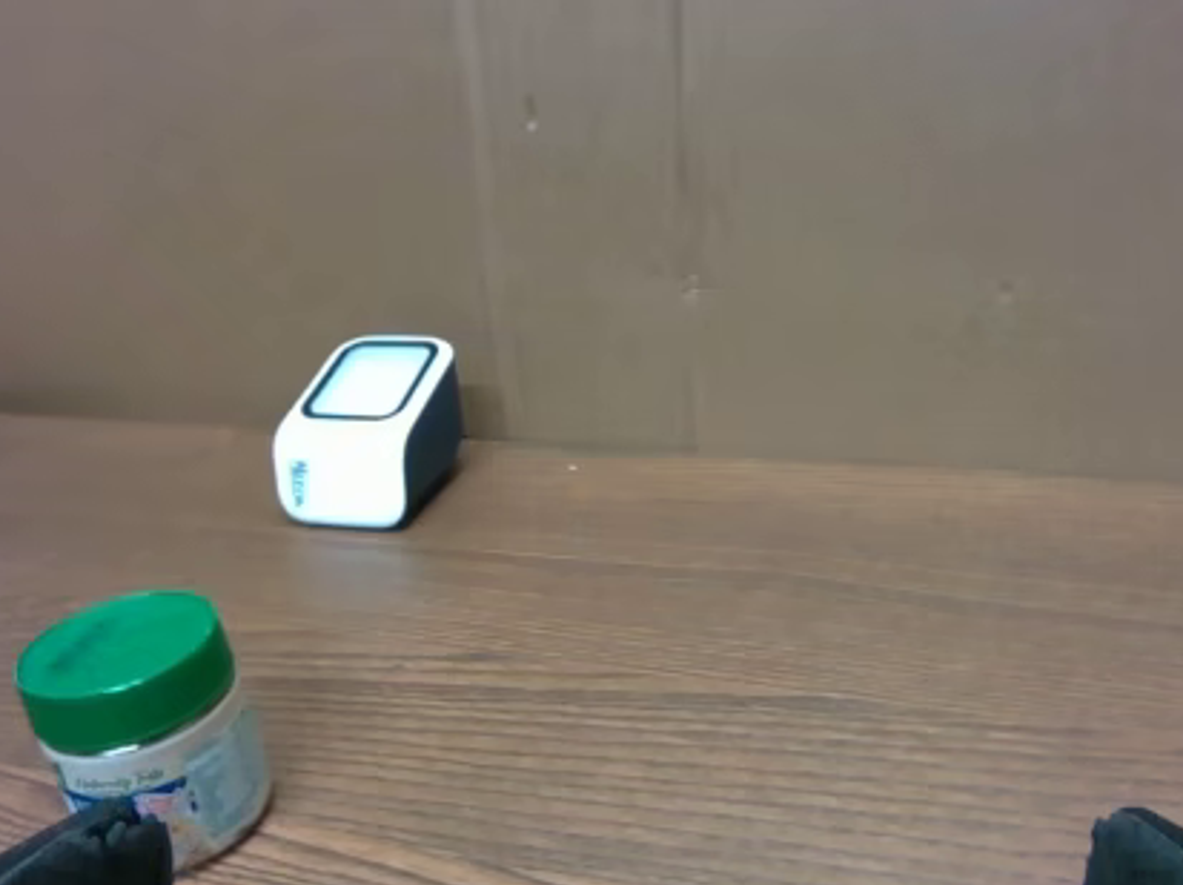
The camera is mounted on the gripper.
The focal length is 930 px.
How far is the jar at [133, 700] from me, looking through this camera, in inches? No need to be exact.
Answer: About 12 in from the camera.
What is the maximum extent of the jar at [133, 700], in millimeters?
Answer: It's 100 mm long.
